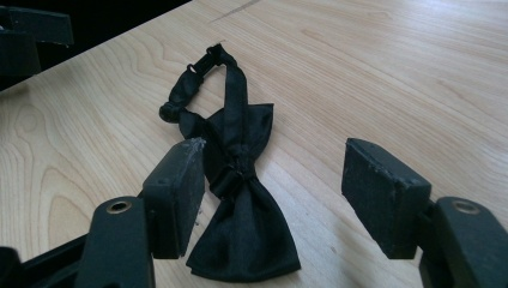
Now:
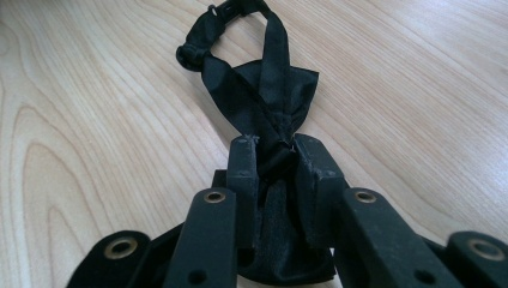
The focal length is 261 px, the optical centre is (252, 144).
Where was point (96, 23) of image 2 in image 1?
[103, 94]
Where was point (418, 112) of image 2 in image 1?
[368, 127]
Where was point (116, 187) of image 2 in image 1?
hidden
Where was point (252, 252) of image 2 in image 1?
[225, 259]
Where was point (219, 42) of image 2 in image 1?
[199, 93]
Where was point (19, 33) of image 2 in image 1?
[45, 111]
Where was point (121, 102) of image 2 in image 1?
[123, 154]
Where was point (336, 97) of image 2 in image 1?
[297, 125]
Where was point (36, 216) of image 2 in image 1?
hidden
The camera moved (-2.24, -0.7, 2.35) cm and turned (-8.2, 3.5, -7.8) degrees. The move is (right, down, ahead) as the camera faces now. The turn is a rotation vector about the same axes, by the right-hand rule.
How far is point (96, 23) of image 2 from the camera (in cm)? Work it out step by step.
Same point in image 1: (103, 94)
Lens distortion: small
With the camera's turn undone = (103, 94) rotated by (8.2, -3.5, 7.8) degrees = (85, 28)
Disparity in x = 85 - 96 = -11 px
Pixels from centre = 85 - 252 = -167 px
Depth = (focal length * move right - pixels from centre * move ahead) / disparity = (261 * (-2.24) - (-167) * 2.35) / (-11) = (-584.64 - (-392.45)) / (-11) = -192.19 / (-11) = 17.5 cm
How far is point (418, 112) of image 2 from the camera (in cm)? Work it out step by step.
Same point in image 1: (368, 127)
Lens distortion: small
With the camera's turn undone = (368, 127) rotated by (8.2, -3.5, 7.8) degrees = (355, 105)
Disparity in x = 355 - 418 = -63 px
Pixels from centre = 355 - 252 = 103 px
Depth = (focal length * move right - pixels from centre * move ahead) / disparity = (261 * (-2.24) - 103 * 2.35) / (-63) = (-584.64 - 242.05) / (-63) = -826.69 / (-63) = 13.1 cm
